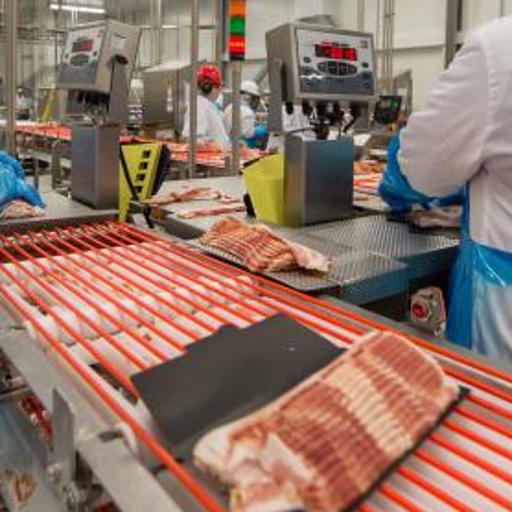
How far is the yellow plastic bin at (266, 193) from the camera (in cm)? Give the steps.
Endpoints: (272, 153), (273, 225)
Real size ≈ 22.4 cm
Size in the image = √((273 - 272)² + (225 - 153)²) = 72 px
Focal length ≈ 620 px
Distance = focal length · real size / size in the image = 620 · 22.4 / 72 = 192.9 cm
